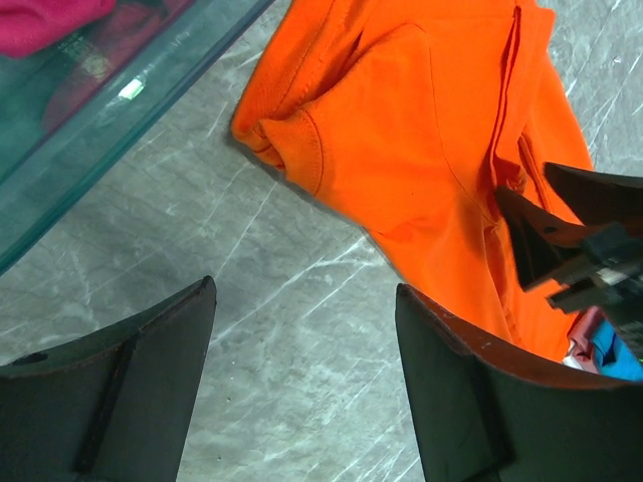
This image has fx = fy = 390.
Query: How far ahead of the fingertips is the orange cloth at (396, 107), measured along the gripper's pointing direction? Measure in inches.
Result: 5.1 in
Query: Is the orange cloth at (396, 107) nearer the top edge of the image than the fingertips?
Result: yes
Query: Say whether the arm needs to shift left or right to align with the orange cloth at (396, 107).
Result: right
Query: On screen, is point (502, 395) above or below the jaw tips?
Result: below
